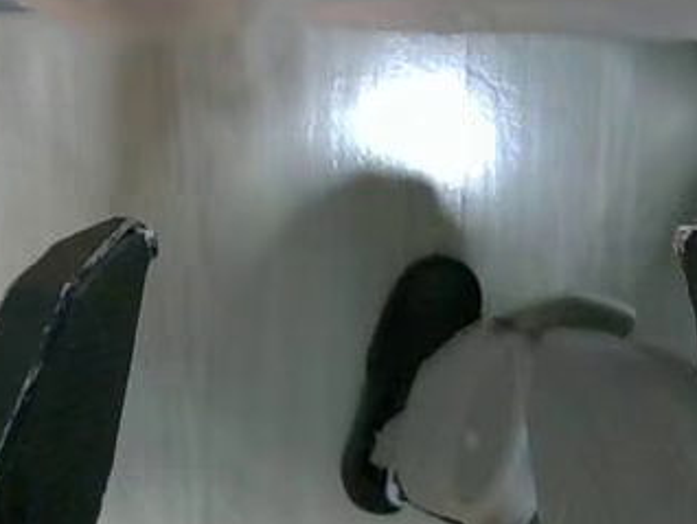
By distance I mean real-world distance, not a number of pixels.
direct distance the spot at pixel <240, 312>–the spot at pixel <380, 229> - 4.7 inches
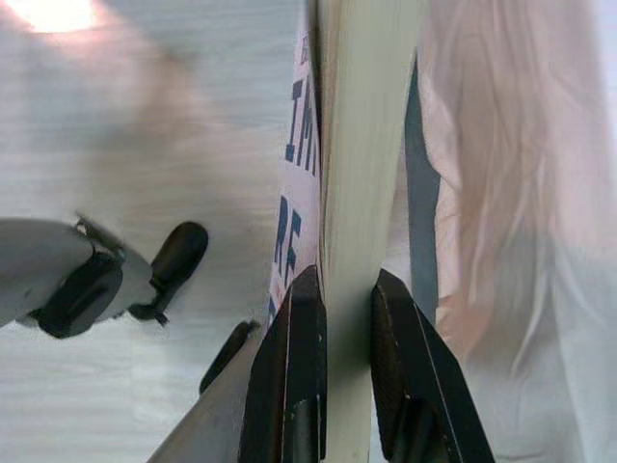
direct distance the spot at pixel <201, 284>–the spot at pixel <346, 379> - 23.7 inches
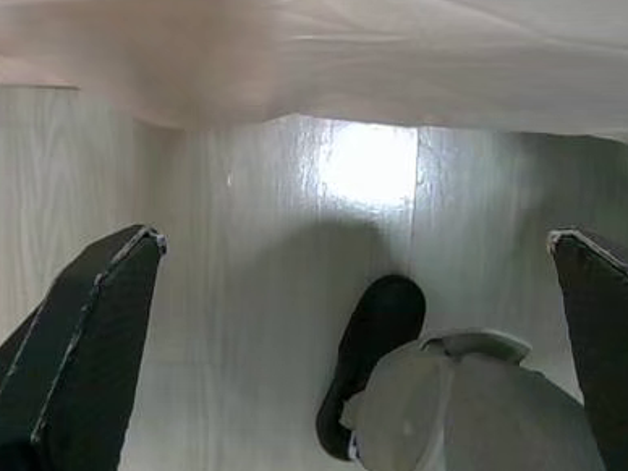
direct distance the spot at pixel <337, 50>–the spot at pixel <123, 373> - 9.1 inches
